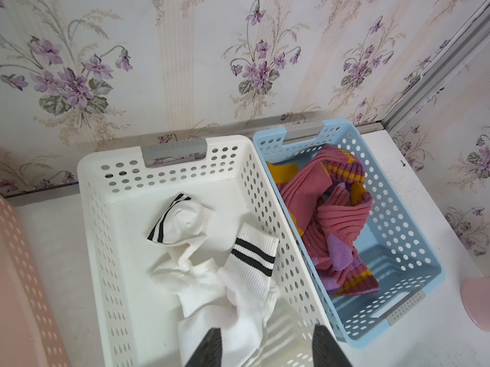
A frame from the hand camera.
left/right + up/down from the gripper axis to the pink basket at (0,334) Left 27.1 cm / down 12.7 cm.
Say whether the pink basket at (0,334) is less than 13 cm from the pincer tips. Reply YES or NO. NO.
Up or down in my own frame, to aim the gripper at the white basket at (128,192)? Down.
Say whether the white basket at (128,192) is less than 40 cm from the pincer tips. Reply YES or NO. YES.
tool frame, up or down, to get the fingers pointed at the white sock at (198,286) Down.
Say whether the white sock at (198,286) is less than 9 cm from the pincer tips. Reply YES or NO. NO.
